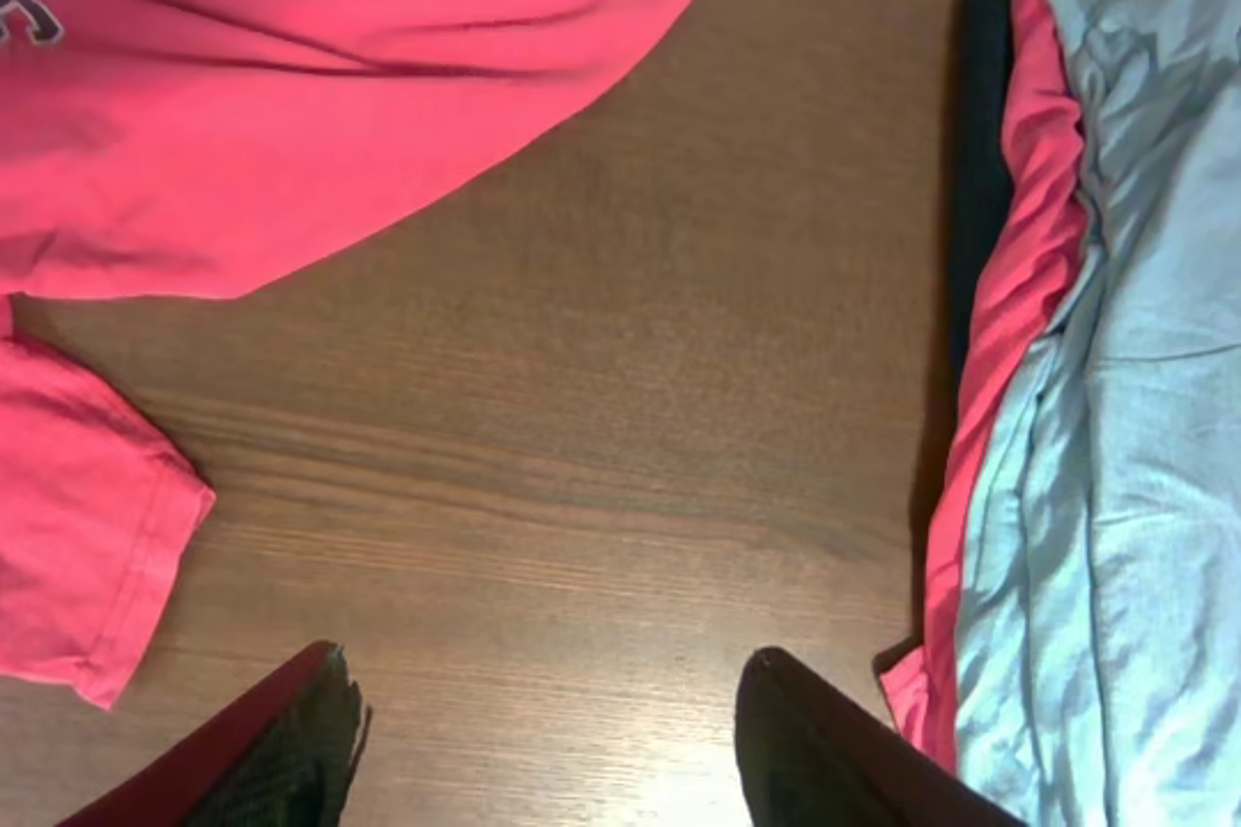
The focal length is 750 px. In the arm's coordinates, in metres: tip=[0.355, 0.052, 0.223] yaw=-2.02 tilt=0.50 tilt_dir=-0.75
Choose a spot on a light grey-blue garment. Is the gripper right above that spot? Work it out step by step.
Light grey-blue garment: at (1124, 543)
Going straight down, the gripper lands at: (459, 517)
Gap right in the image ~ 0.282 m
Gap up in the image ~ -0.011 m
Image right, in the arm's axes = (cos(yaw), sin(yaw)) = (cos(-2.02), sin(-2.02)) = (-0.434, -0.901)
Image up, in the arm's axes = (-sin(yaw), cos(yaw)) = (0.901, -0.434)
Move = gap right * image right + gap up * image up = 0.282 * (-0.434, -0.901) + (-0.011) * (0.901, -0.434) = (-0.132, -0.249) m
Target = tip + move = (0.355, 0.052) + (-0.132, -0.249) = (0.223, -0.197) m
Length of the move = sqrt((-0.132)**2 + (-0.249)**2) = 0.282 m
Lined up (within 0.02 m)? 0.282 >= 0.02, so no
